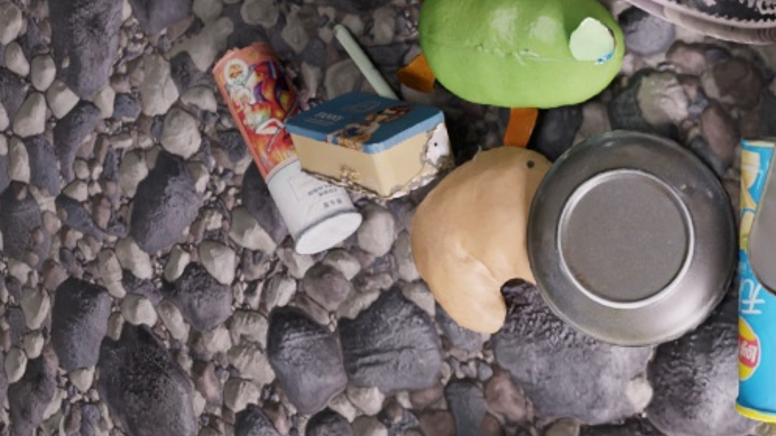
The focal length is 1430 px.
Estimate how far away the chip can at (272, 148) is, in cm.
144.0
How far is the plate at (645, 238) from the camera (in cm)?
117.4
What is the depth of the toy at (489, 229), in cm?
125.7
